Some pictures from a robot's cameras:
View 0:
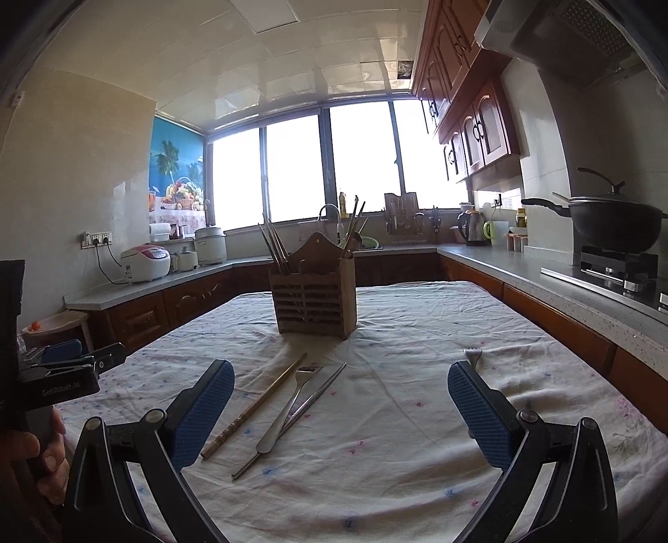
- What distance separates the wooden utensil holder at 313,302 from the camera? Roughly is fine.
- 0.5 metres
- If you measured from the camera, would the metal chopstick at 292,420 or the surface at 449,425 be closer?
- The surface at 449,425
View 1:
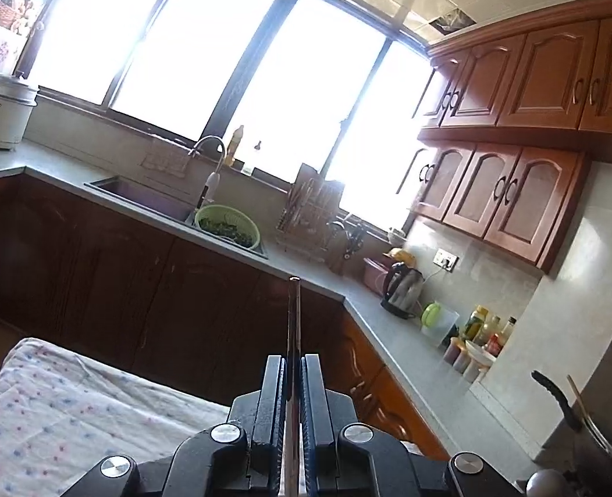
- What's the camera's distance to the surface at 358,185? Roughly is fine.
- 2.2 metres
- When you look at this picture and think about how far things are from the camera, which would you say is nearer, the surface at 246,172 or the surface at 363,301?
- The surface at 363,301
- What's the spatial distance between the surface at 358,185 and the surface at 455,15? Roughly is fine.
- 1.2 metres
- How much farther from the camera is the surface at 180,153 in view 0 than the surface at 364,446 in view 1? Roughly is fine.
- 1.8 metres
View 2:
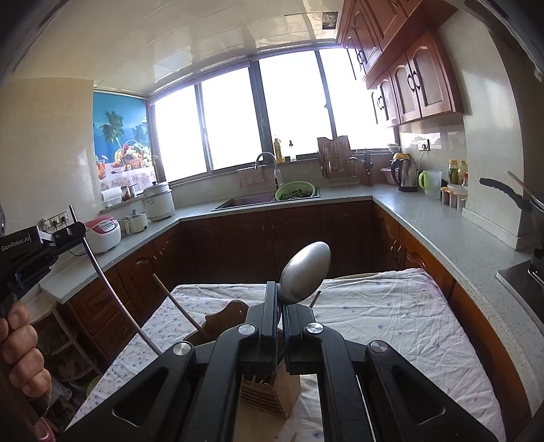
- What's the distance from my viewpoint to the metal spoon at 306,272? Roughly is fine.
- 0.1 metres
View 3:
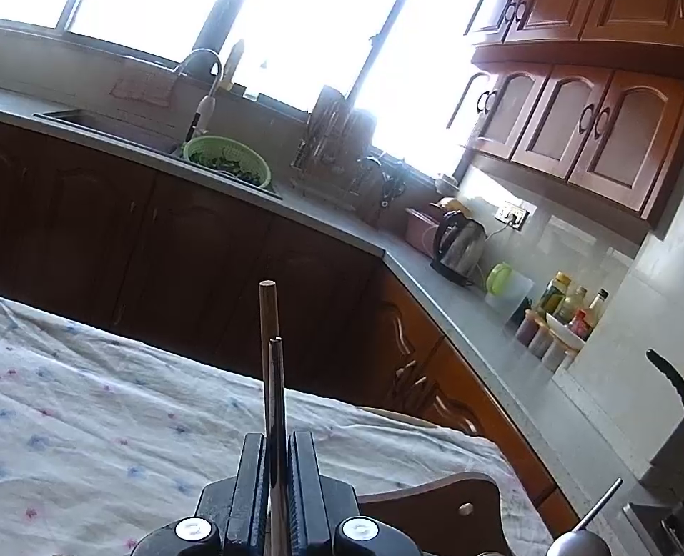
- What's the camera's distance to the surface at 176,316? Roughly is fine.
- 1.3 metres
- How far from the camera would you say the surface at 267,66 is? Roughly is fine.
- 1.7 metres
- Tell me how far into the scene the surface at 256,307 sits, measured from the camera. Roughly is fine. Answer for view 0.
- 0.7 metres
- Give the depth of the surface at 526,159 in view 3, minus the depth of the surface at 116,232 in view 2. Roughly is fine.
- 0.3 metres
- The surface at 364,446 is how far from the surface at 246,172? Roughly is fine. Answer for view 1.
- 1.8 metres
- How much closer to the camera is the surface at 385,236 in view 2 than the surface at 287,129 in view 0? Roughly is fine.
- 1.2 metres
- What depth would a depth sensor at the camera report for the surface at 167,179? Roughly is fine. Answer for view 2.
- 2.2 metres
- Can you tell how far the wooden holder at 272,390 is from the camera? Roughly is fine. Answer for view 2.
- 0.2 metres
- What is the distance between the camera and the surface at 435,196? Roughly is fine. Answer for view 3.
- 2.0 metres
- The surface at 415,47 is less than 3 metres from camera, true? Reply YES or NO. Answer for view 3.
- YES
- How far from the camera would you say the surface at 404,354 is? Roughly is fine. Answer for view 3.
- 1.1 metres
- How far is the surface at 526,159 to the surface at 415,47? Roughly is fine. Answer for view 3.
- 0.9 metres
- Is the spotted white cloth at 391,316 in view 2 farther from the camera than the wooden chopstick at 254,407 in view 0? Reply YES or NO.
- YES
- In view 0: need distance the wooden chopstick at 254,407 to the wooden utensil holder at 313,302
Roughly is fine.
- 0.2 metres
